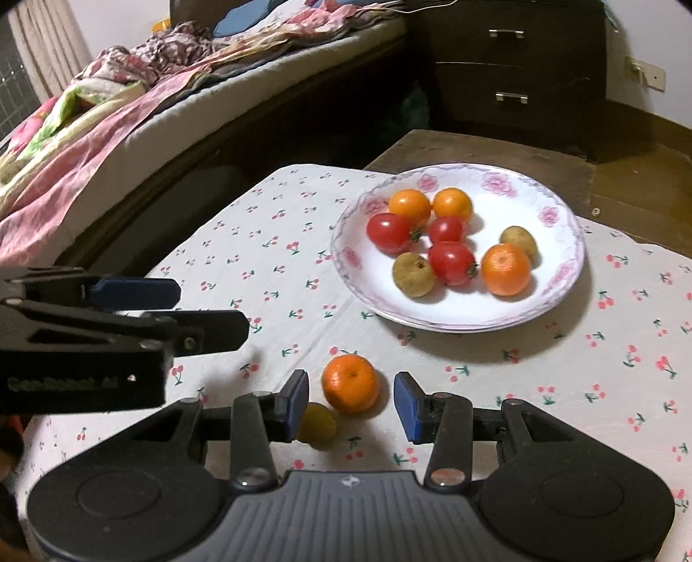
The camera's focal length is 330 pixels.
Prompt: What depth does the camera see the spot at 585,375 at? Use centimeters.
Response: 15.6

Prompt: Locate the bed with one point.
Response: 171,113

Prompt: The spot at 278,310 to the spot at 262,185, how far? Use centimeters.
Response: 23.1

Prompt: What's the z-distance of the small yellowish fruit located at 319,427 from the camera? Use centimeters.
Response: 16.3

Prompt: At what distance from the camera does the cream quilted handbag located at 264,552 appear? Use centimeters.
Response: Cream quilted handbag not found.

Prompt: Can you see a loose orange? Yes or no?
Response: Yes.

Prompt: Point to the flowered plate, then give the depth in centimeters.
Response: 565,278, 17.2 cm

